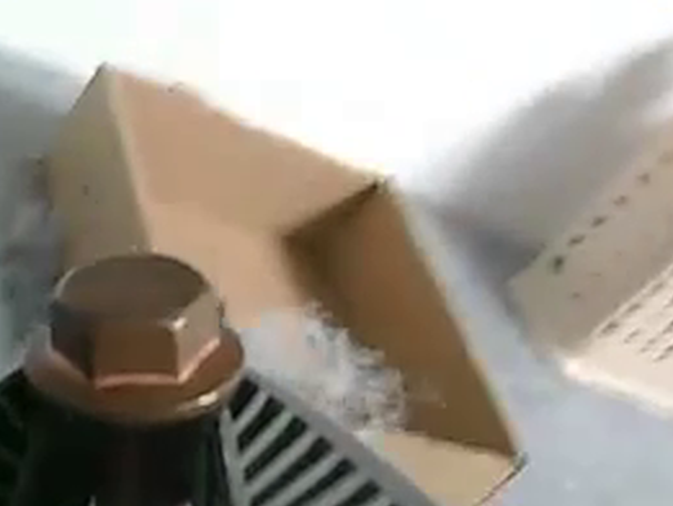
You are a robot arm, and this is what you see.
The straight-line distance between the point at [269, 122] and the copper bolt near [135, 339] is 469mm.
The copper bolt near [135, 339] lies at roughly 107mm from the camera.
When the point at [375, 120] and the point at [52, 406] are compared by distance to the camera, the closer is the point at [52, 406].
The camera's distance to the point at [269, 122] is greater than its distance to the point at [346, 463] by 465mm.
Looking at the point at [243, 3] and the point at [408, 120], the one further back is the point at [408, 120].
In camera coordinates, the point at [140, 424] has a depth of 107mm.
